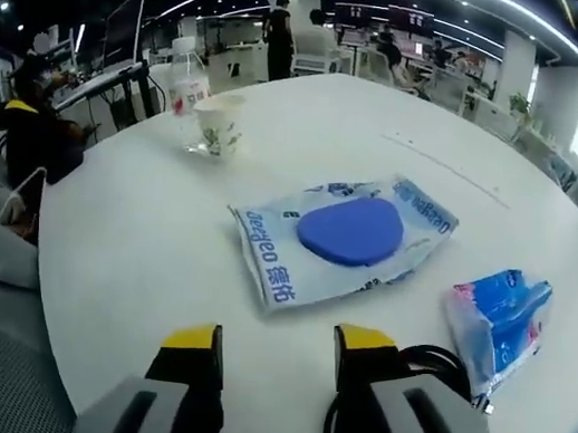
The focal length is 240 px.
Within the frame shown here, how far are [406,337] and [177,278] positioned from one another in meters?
0.189

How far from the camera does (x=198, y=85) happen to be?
0.267 metres

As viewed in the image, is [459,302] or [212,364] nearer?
[212,364]

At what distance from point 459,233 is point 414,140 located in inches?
10.28

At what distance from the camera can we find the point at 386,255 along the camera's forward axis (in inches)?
7.43

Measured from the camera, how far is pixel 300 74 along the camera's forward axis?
8.603 feet

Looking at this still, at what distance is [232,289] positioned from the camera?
0.568 ft

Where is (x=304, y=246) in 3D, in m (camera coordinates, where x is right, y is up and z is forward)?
(0.013, -0.025, 0.198)

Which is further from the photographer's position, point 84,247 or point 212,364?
point 84,247

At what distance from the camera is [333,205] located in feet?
0.761

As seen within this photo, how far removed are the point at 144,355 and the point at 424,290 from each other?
232 millimetres

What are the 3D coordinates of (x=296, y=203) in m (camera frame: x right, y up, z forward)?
(0.007, 0.013, 0.234)

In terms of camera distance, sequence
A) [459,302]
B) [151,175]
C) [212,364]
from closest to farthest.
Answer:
[212,364] → [459,302] → [151,175]

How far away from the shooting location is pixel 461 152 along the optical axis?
1.353ft

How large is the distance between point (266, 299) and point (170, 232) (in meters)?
0.124

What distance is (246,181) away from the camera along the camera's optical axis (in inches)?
10.88

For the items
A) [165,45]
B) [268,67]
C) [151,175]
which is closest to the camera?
[151,175]

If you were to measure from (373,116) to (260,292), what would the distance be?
1.591 ft

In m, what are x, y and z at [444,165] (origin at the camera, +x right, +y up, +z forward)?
(0.280, 0.094, 0.351)

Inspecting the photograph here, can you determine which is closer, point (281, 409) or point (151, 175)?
point (281, 409)

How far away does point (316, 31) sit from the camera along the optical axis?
7.252ft

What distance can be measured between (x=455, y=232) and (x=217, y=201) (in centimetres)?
28.0

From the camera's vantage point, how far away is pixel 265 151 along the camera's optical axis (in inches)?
13.11
